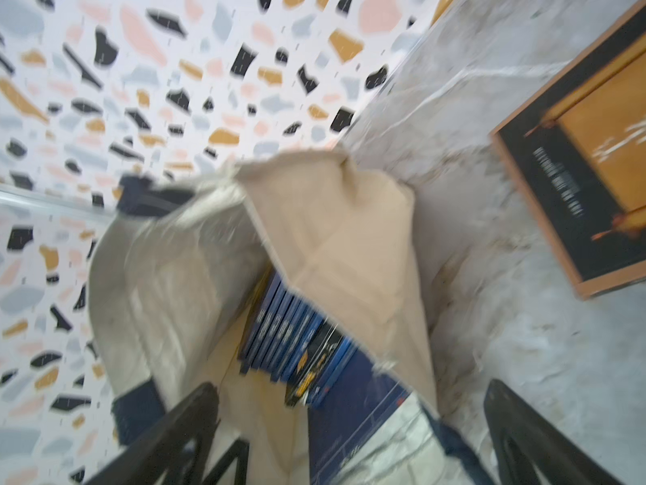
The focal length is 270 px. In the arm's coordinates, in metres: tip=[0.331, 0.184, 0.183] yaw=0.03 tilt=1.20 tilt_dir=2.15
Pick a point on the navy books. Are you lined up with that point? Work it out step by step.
Navy books: at (279, 332)
Where the gripper would land if lowered vertically: (552, 392)
Offset right in the image ≈ -0.236 m
Offset up in the image ≈ 0.055 m
Image right, in the arm's axes = (cos(yaw), sin(yaw)) = (cos(0.03), sin(0.03)) = (1.000, 0.030)
Image up, in the arm's axes = (-sin(yaw), cos(yaw)) = (-0.030, 1.000)
Move = offset right × image right + offset up × image up = -0.236 × (1.000, 0.030) + 0.055 × (-0.030, 1.000) = (-0.238, 0.048) m
New position = tip + move = (0.331, 0.184) + (-0.238, 0.048) = (0.093, 0.232) m
Length of the move = √((-0.238)² + 0.048²) = 0.243 m
Lined up (within 0.02 m)? 0.243 ≥ 0.02, so no
